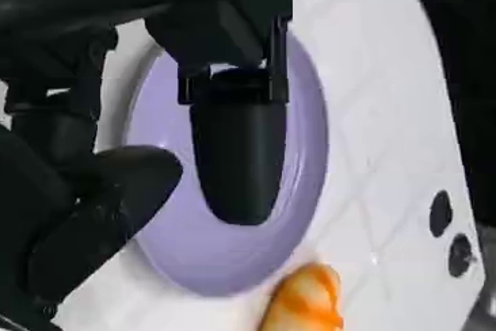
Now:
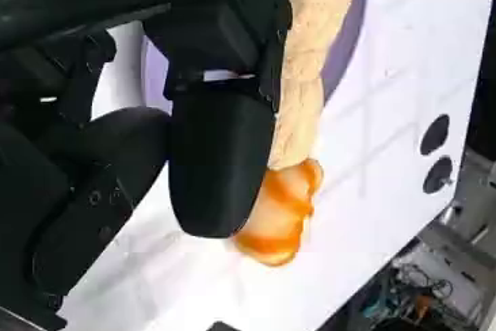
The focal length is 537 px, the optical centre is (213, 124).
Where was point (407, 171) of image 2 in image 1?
[426, 259]
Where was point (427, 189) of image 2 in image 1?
[454, 272]
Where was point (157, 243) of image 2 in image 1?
out of view
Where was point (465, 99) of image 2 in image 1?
[456, 171]
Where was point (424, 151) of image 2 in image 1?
[436, 232]
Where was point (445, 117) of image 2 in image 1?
[443, 193]
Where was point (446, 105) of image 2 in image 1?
[439, 180]
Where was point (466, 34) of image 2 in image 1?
[431, 110]
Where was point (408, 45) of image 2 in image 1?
[379, 132]
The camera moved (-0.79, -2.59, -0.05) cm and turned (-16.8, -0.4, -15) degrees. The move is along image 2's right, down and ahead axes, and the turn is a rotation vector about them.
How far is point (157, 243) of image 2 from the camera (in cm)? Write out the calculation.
Match in image 1: out of view, so can't triangulate
Depth ≈ 41.9 cm
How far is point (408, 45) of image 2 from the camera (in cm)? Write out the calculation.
Match in image 1: (379, 132)
Lens distortion: small
Without the rotation = (379, 132) rotated by (16.8, 0.4, 15) degrees = (401, 18)
Parallax in y = 18 - 45 = -27 px
Pixels from centre = 18 - 124 = -106 px
Depth = (focal length × move down - pixels from centre × move ahead) / parallax = (537 × (-2.59) - (-106) × (-0.05)) / (-27) = (-1390.83 - 5.3) / (-27) = -1396.13 / (-27) = 51.7 cm
